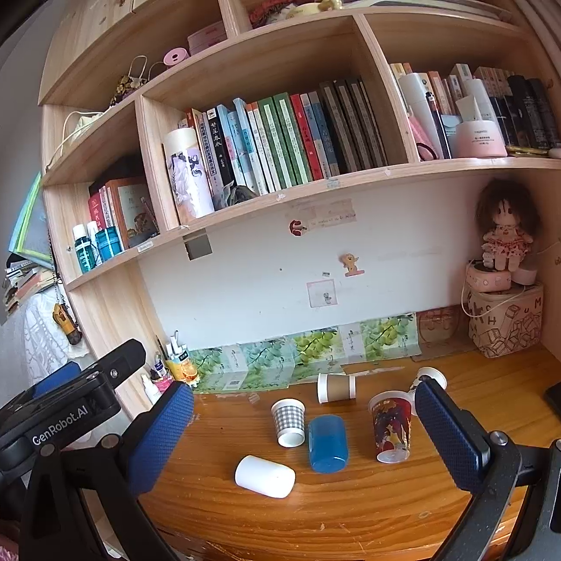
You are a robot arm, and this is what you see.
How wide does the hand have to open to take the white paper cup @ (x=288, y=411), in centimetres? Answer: 5.9 centimetres.
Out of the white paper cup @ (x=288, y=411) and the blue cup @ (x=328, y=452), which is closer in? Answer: The blue cup.
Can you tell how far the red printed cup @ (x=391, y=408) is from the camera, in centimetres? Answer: 42.5 centimetres.
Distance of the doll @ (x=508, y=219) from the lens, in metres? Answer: 0.461 metres.
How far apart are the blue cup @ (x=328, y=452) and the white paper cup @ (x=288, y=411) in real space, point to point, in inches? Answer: 5.4 inches.
